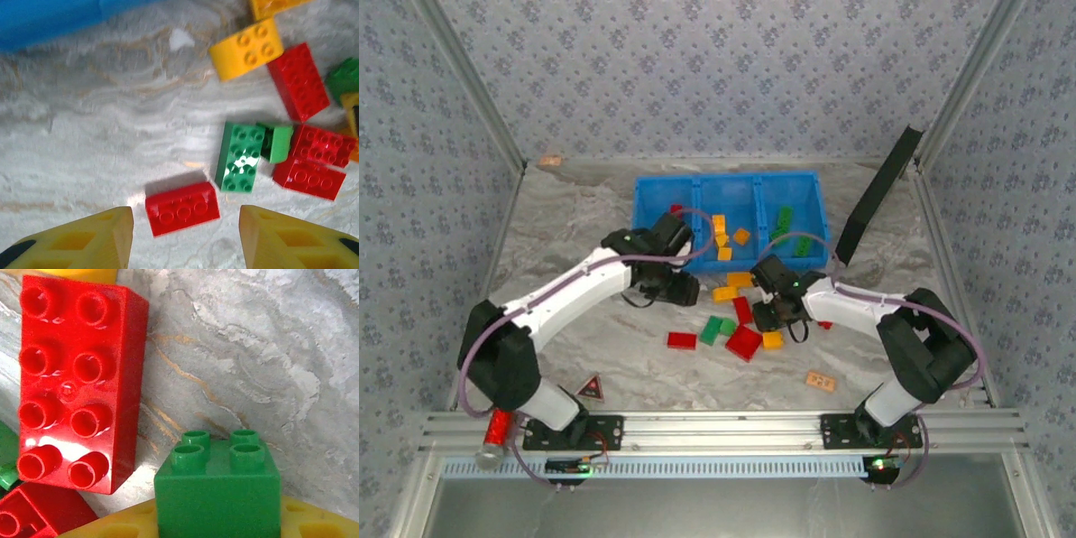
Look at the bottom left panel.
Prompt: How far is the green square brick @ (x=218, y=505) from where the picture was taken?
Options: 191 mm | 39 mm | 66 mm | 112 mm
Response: 66 mm

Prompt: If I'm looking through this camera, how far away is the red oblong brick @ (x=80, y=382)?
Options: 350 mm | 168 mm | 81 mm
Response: 81 mm

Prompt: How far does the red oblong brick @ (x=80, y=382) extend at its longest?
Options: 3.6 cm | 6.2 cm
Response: 6.2 cm

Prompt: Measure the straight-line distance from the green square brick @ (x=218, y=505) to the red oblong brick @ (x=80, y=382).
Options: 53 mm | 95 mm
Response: 53 mm

